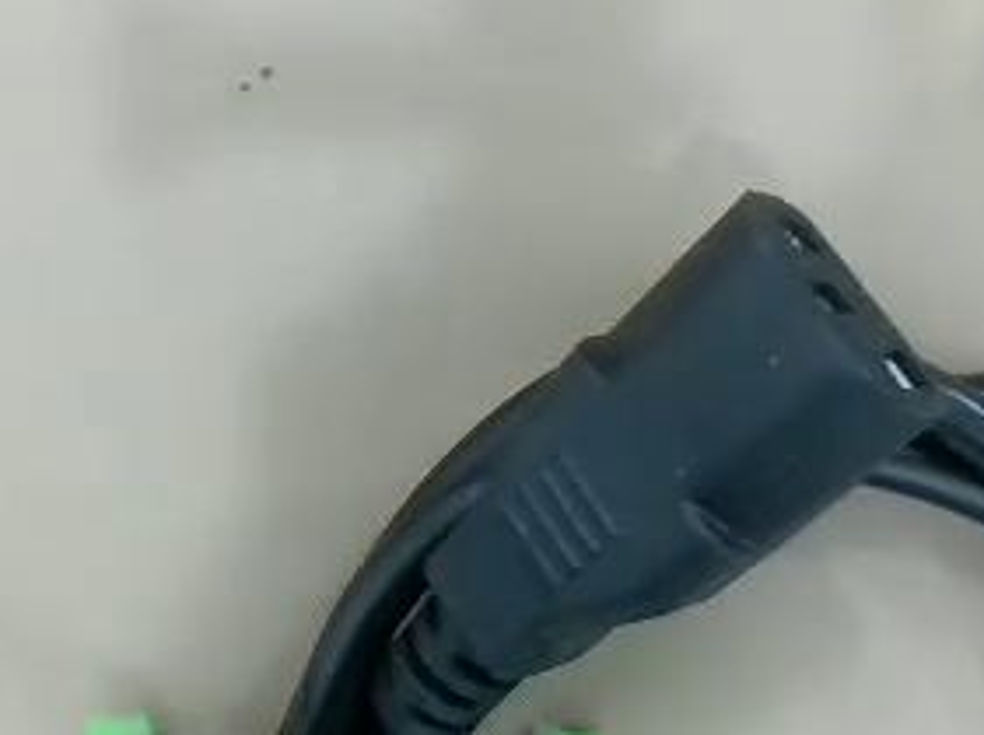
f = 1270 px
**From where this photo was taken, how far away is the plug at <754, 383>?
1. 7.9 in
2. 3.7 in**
2

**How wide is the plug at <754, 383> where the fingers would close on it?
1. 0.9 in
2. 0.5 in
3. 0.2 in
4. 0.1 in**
1

